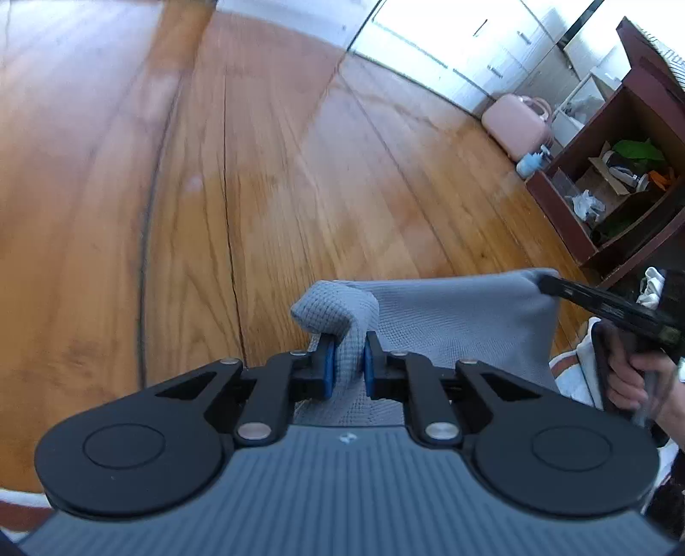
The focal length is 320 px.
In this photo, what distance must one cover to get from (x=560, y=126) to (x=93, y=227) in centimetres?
141.6

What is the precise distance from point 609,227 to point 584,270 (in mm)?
246

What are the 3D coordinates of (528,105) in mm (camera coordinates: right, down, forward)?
(795, -748, 1080)

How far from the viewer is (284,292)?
0.824ft

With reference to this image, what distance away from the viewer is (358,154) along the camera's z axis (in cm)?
44.5

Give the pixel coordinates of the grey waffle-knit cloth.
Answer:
(450, 312)

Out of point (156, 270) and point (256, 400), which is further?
point (156, 270)

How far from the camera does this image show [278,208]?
0.300m

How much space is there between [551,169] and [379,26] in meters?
0.744

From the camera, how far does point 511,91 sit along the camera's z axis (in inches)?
43.13

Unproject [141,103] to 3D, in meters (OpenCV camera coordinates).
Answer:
(-0.242, -0.208, 0.282)

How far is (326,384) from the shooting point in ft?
0.323

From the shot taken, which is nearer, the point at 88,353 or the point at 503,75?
the point at 88,353

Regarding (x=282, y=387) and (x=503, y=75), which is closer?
(x=282, y=387)

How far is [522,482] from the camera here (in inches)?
1.70

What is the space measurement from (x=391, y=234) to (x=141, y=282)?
271 mm

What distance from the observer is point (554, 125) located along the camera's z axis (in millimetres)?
981

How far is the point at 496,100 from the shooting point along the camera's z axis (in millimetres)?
1125
